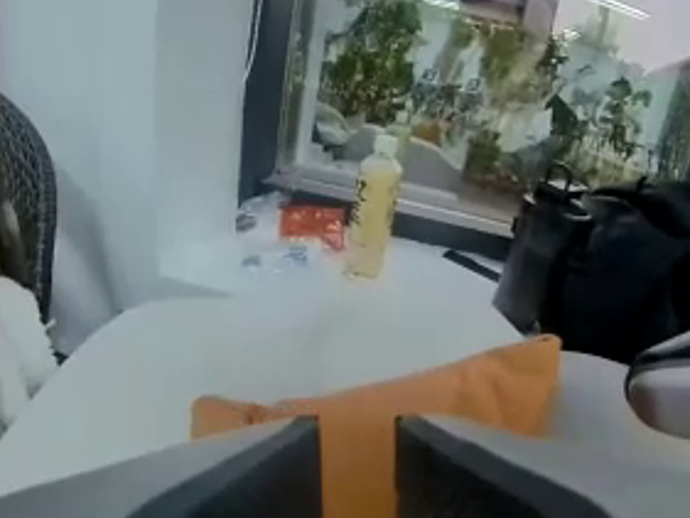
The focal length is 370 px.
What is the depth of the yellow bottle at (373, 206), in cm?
54.1
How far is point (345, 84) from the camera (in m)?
0.732
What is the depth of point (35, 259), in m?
0.303
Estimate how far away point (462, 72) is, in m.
0.679
